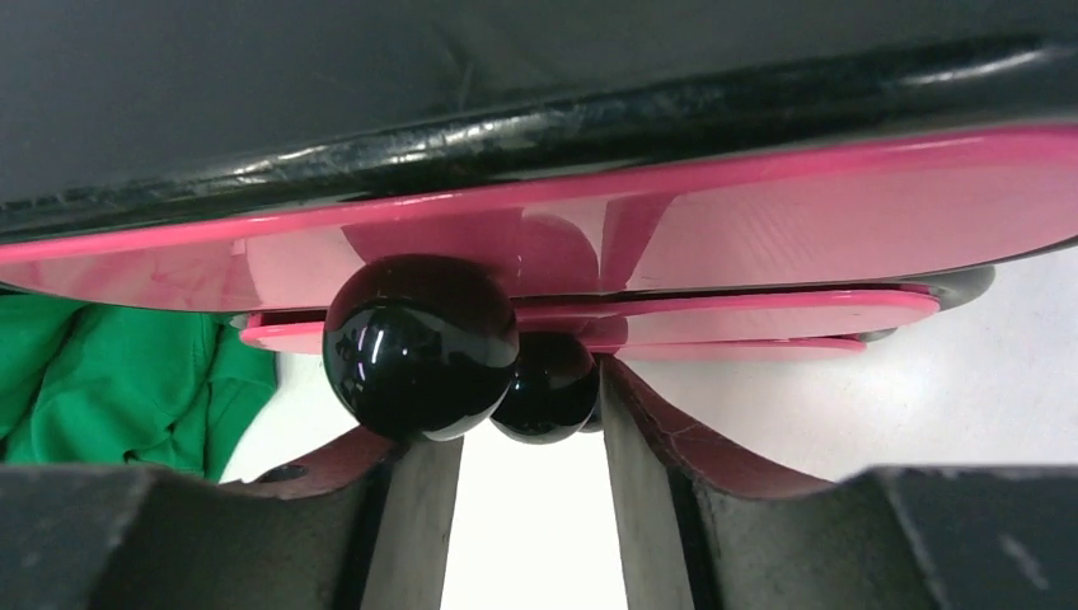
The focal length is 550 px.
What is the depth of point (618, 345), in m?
0.16
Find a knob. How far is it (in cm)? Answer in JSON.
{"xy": [421, 346], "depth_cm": 8.0}
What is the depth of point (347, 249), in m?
0.08
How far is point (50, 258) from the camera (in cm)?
8.4
